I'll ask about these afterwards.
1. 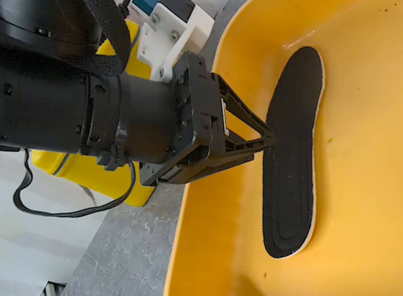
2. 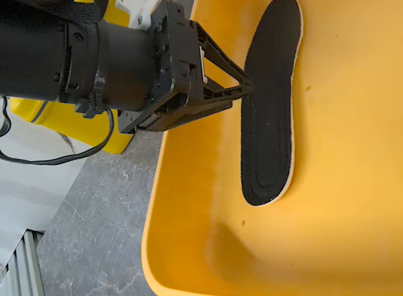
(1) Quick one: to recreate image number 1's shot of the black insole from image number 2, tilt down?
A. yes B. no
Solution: B
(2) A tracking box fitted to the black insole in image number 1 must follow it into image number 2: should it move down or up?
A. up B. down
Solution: A
